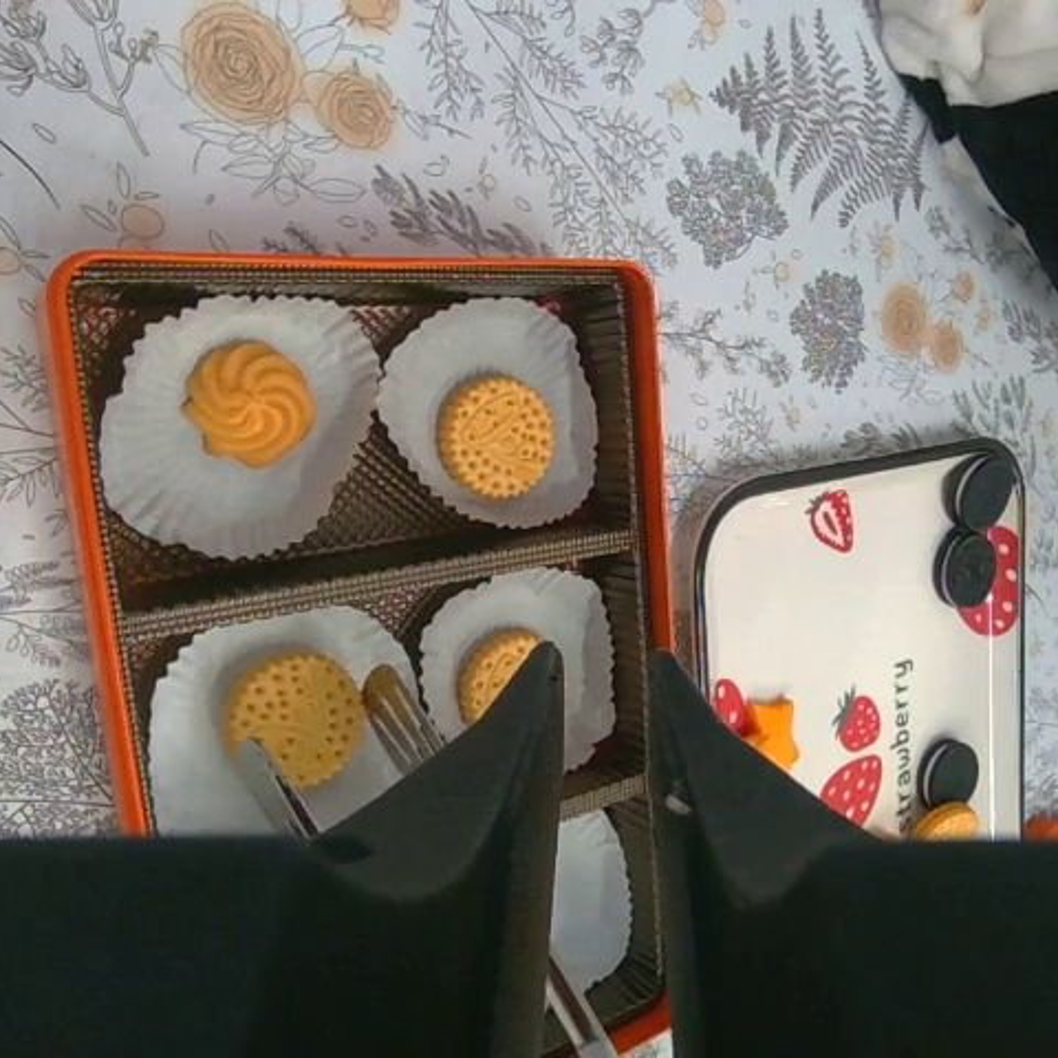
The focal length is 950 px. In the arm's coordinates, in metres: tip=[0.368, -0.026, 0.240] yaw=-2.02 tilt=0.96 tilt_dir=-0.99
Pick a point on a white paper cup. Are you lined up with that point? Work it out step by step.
White paper cup: pixel (230, 508)
Spot straight below the gripper: (241, 548)
Offset right in the image ≈ -0.001 m
Offset up in the image ≈ 0.013 m
Image right, in the arm's axes = (cos(yaw), sin(yaw)) = (cos(-2.02), sin(-2.02)) = (-0.434, -0.901)
Image up, in the arm's axes = (-sin(yaw), cos(yaw)) = (0.901, -0.434)
Move = offset right * image right + offset up * image up = -0.001 * (-0.434, -0.901) + 0.013 * (0.901, -0.434) = (0.012, -0.005) m
Target = tip + move = (0.368, -0.026) + (0.012, -0.005) = (0.380, -0.031) m
Length of the move = sqrt(0.012^2 + (-0.005)^2) = 0.013 m
Lined up (within 0.02 m)? 0.013 < 0.02, so yes
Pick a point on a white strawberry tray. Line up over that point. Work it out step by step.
White strawberry tray: pixel (827, 629)
Spot straight below the gripper: (241, 548)
Offset right in the image ≈ 0.308 m
Offset up in the image ≈ -0.063 m
Image right, in the arm's axes = (cos(yaw), sin(yaw)) = (cos(-2.02), sin(-2.02)) = (-0.434, -0.901)
Image up, in the arm's axes = (-sin(yaw), cos(yaw)) = (0.901, -0.434)
Move = offset right * image right + offset up * image up = 0.308 * (-0.434, -0.901) + (-0.063) * (0.901, -0.434) = (-0.190, -0.250) m
Target = tip + move = (0.368, -0.026) + (-0.190, -0.250) = (0.178, -0.276) m
Length of the move = sqrt((-0.190)^2 + (-0.250)^2) = 0.314 m
Lined up before the move (within 0.02 m)? 0.314 >= 0.02, so no
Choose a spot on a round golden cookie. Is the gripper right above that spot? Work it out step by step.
Round golden cookie: pixel (296, 706)
Spot straight below the gripper: (241, 548)
Offset right in the image ≈ 0.017 m
Offset up in the image ≈ -0.057 m
Image right, in the arm's axes = (cos(yaw), sin(yaw)) = (cos(-2.02), sin(-2.02)) = (-0.434, -0.901)
Image up, in the arm's axes = (-sin(yaw), cos(yaw)) = (0.901, -0.434)
Move = offset right * image right + offset up * image up = 0.017 * (-0.434, -0.901) + (-0.057) * (0.901, -0.434) = (-0.059, 0.009) m
Target = tip + move = (0.368, -0.026) + (-0.059, 0.009) = (0.309, -0.017) m
Length of the move = sqrt((-0.059)^2 + 0.009^2) = 0.060 m
Lined up (within 0.02 m)? 0.060 >= 0.02, so no
